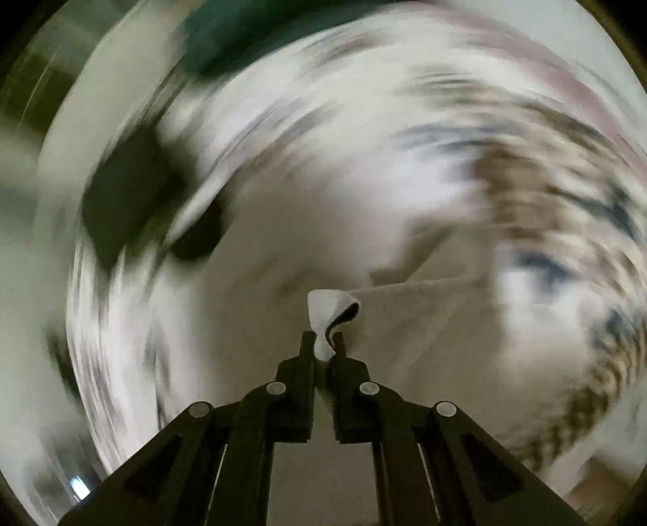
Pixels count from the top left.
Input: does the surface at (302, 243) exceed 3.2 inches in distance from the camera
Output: Yes.
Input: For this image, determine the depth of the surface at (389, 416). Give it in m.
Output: ~0.061 meters.
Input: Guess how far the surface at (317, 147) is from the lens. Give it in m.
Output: ~0.206 meters.
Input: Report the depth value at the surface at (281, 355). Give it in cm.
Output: ~17.3 centimeters.
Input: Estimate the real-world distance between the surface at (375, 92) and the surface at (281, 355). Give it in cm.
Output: ~26.0 centimeters.
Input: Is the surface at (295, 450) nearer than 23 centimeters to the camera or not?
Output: Yes.
